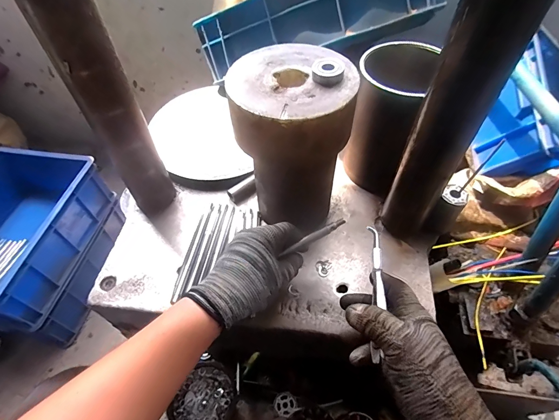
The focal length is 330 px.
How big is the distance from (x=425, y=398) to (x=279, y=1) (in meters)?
0.605

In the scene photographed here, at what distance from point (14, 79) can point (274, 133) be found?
3.785 feet

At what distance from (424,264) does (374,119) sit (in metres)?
0.218

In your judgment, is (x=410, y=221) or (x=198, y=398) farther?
(x=198, y=398)

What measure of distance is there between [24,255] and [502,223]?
0.926m

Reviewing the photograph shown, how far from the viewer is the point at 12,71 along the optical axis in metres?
1.035

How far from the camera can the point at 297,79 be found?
1.250 ft

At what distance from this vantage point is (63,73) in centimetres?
34.9

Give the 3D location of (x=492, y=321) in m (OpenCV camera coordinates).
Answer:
(0.321, 0.168, 0.498)

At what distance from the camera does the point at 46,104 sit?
1.159 m

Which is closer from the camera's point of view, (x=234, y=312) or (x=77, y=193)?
(x=234, y=312)

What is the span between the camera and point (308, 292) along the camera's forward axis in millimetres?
443

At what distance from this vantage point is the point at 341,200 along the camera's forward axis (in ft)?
1.758

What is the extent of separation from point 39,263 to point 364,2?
2.671 feet

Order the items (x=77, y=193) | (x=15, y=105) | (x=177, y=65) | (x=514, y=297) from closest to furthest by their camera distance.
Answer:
(x=514, y=297) → (x=77, y=193) → (x=177, y=65) → (x=15, y=105)

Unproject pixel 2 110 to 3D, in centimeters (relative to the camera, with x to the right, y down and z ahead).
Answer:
(-92.8, -33.2, 110.6)

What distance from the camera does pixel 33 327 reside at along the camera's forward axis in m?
0.714

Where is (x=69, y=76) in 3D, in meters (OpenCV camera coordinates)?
(-0.223, -0.141, 0.350)

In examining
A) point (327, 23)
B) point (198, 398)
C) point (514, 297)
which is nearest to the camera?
point (514, 297)

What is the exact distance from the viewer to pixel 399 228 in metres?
0.484

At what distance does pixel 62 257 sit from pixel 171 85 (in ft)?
1.950

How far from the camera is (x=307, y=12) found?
57.0 cm
